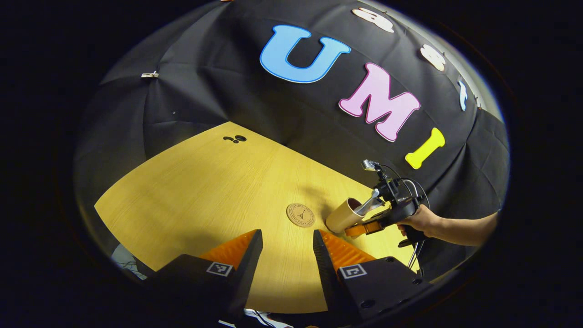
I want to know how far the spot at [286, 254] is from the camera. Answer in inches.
Roughly 10.2 inches
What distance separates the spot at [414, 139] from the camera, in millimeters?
Roughly 553 millimeters
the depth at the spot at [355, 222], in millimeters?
Roughly 346 millimeters
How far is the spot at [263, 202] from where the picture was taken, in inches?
Roughly 14.3 inches
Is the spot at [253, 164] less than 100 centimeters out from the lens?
Yes
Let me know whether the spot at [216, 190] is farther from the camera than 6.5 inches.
Yes
